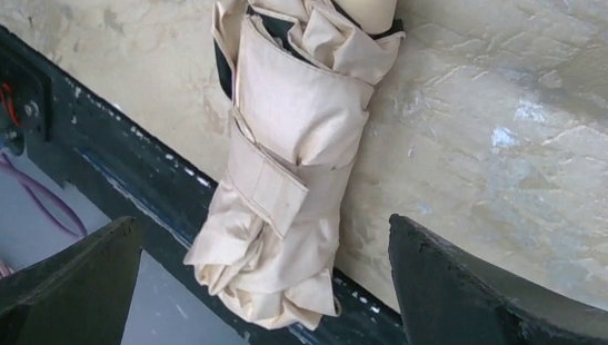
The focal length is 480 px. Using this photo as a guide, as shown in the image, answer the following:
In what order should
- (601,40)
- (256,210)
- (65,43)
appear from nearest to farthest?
1. (601,40)
2. (256,210)
3. (65,43)

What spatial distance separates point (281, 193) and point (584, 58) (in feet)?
0.42

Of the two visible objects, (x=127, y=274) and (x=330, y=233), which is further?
(x=330, y=233)

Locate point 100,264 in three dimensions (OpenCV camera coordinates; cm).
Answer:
(-5.0, 2.2, 11.5)

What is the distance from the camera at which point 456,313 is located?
0.332 feet

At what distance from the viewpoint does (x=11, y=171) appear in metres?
0.52

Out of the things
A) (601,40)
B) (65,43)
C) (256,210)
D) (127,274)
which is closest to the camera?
(127,274)

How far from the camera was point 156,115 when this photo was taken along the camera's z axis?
1.101ft

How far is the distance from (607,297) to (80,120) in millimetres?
378

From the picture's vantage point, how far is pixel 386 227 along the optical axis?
0.26 meters

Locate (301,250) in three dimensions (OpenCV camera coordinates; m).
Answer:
(-0.002, 0.038, 0.241)

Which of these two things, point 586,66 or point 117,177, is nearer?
point 586,66

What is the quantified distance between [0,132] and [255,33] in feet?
1.37

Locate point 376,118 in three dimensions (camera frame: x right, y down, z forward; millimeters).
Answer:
(34, -26, 235)

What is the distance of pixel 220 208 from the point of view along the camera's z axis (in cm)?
24.5

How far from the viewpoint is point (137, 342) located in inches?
19.65

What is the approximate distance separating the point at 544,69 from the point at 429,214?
0.282ft

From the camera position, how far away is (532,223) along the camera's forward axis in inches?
8.40

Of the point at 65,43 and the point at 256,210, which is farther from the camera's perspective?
the point at 65,43

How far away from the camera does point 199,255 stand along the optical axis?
247 millimetres

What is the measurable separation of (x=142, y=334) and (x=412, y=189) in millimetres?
361

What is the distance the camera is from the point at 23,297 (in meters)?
0.08
